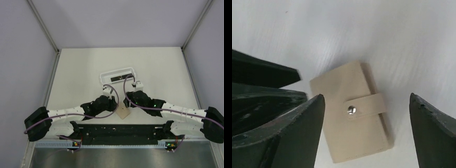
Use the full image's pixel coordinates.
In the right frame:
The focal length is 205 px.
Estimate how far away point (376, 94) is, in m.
0.23
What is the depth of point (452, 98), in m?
0.21
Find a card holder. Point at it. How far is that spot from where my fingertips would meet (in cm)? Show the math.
Where the fingertips would meet: at (366, 99), depth ≈ 14.9 cm
Card holder: at (356, 140), depth ≈ 22.8 cm
Ahead = object depth - fingertip depth = 22.8 - 14.9 = 7.9 cm
Right of the fingertips ≈ -1.3 cm
Down from the fingertips ≈ 5.7 cm
Total distance = √(ahead² + right² + down²) = √(7.9² + (-1.3)² + 5.7²) = 9.8 cm
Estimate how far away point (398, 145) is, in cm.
23.1
